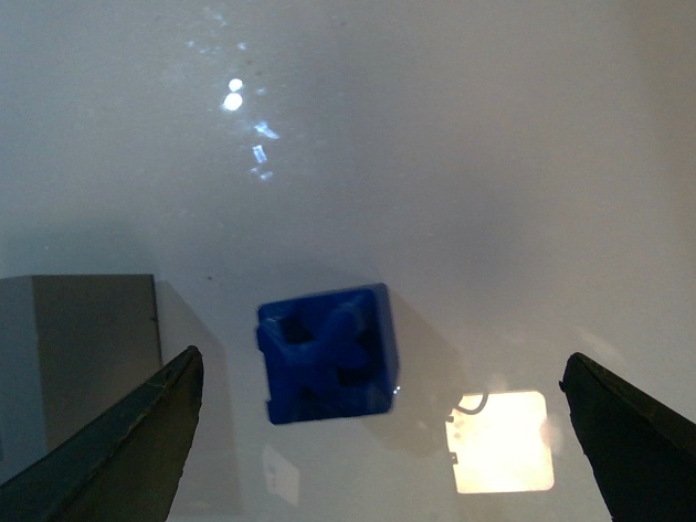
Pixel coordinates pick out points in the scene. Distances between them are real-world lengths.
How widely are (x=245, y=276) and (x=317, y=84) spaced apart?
0.358 feet

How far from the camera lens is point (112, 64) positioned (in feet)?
0.830

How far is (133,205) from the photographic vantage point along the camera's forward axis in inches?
9.69

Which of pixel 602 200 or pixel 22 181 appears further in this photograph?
pixel 22 181

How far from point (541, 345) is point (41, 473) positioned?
0.202 metres

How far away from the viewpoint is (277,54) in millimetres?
238

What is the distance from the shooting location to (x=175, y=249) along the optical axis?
24.1 centimetres

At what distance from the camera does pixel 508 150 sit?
0.715ft

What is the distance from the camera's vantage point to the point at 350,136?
23.0 centimetres

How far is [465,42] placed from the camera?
22.4 centimetres

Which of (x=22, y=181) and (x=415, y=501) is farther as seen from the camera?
(x=22, y=181)

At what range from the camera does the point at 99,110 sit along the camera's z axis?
0.827 feet

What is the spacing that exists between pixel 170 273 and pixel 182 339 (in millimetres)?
37

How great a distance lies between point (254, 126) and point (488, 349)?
0.168 meters

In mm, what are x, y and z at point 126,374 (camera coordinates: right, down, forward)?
(-109, 56, 213)

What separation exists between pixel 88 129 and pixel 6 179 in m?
0.060

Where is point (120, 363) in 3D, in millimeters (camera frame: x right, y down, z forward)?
(-110, 50, 210)

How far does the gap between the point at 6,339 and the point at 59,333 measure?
1.7cm

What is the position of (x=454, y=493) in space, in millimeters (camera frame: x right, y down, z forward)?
(52, 114, 211)

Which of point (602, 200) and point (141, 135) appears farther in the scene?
point (141, 135)

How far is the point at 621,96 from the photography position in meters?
0.212
